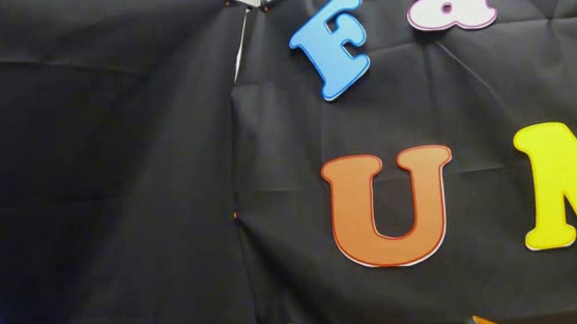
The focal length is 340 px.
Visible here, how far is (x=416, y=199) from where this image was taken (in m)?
0.65

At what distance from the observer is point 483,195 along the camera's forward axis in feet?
1.84

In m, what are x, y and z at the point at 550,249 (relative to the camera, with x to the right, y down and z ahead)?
(0.488, 0.191, 0.456)

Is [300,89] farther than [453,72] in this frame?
Yes

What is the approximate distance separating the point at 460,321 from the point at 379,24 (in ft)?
2.74

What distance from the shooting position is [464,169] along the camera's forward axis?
59.2 cm

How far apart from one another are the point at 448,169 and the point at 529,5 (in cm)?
48.7

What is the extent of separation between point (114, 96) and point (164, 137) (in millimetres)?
186

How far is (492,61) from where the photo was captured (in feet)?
1.86

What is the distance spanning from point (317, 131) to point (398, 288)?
18.55 inches

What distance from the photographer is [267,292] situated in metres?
0.80

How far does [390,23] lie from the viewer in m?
0.75

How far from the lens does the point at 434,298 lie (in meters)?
0.57

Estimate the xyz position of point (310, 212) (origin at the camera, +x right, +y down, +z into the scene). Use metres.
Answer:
(0.050, 0.138, 0.783)

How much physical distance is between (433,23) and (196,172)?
2.373ft

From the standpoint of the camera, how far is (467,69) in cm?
60.7

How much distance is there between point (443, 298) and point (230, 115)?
77.6 centimetres

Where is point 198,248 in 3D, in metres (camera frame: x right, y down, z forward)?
(-0.239, 0.239, 0.789)

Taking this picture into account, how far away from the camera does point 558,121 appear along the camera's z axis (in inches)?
18.35

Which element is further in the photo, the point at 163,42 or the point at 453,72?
the point at 163,42

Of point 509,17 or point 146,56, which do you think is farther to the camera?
point 146,56
